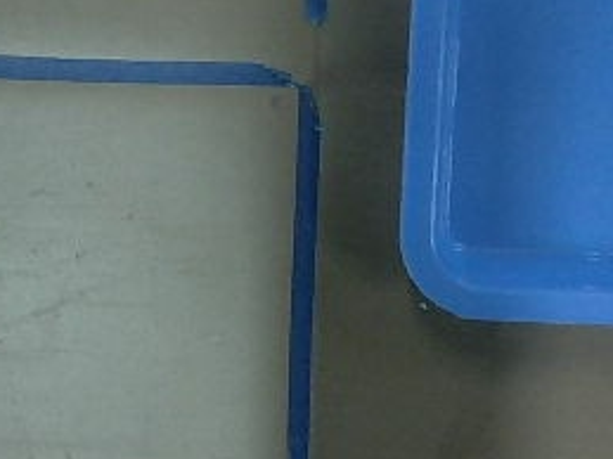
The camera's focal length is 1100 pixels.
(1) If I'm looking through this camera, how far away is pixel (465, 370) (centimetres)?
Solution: Roughly 50.8 centimetres.
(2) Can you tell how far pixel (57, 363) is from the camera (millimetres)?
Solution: Roughly 496 millimetres.
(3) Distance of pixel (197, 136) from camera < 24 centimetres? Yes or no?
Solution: No.
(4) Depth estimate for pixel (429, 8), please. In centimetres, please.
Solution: Roughly 43.9 centimetres.
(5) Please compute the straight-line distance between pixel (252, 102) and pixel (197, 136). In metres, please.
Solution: Roughly 0.028 metres.
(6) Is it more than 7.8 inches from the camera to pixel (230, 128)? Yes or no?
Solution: Yes.
